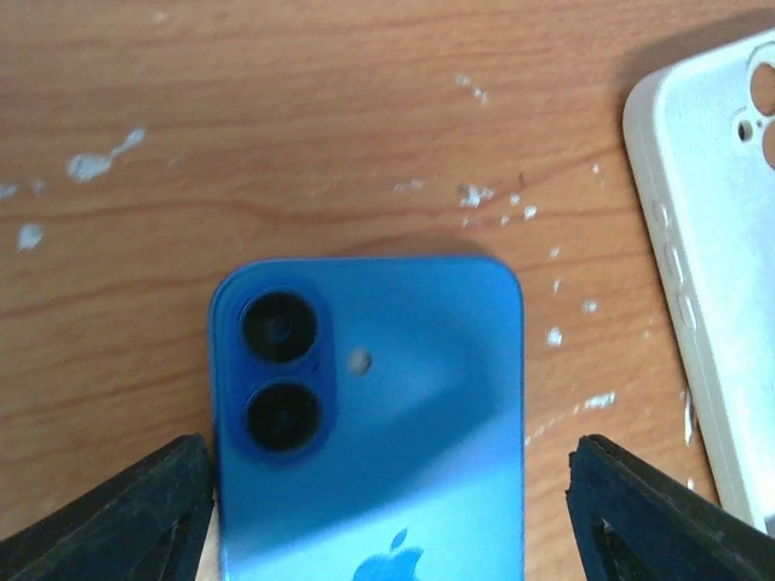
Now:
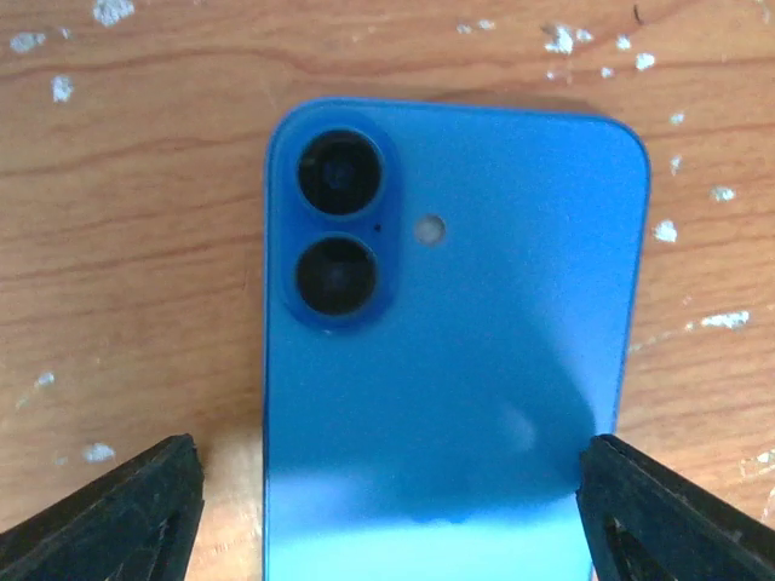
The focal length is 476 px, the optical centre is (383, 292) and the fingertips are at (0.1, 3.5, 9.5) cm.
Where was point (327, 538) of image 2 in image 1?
out of view
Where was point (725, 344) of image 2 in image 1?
[601, 419]
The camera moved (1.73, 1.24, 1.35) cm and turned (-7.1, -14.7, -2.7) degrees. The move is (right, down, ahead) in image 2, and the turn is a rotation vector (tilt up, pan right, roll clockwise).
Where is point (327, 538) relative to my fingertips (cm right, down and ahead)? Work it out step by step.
In image 1: out of view, so can't triangulate
Depth ≈ 9.6 cm
Right of the camera = (x - centre x) · depth / focal length = (327 - 383) · 9.6 / 476 = -1.1 cm
Down from the camera = (y - centre y) · depth / focal length = (538 - 292) · 9.6 / 476 = 5.0 cm
From the fingertips = (right, down, depth) - fingertips = (-1.1, 5.0, 9.6) - (0.1, 3.5, 9.5) = (-1.2, 1.5, 0.1) cm
Between the fingers? maybe
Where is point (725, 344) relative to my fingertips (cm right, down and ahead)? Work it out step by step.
In image 1: (601, 419)
Lens distortion: small
Without the rotation = (601, 419) rotated by (7.1, 14.7, 2.7) degrees = (757, 388)
Parallax in y = 388 - 344 = 44 px
Pixels from centre = 388 - 292 = 96 px
Depth = (focal length · move down - pixels from centre · move ahead) / parallax = (476 · 1.24 - 96 · 1.35) / 44 = (590.24 - 129.6) / 44 = 460.64 / 44 = 10.5 cm
Right of the camera ≈ 7.7 cm
Down from the camera ≈ 1.2 cm
From the fingertips = (right, down, depth) - fingertips = (7.7, 1.2, 10.5) - (0.1, 3.5, 9.5) = (7.6, -2.3, 1.0) cm
Between the fingers? no
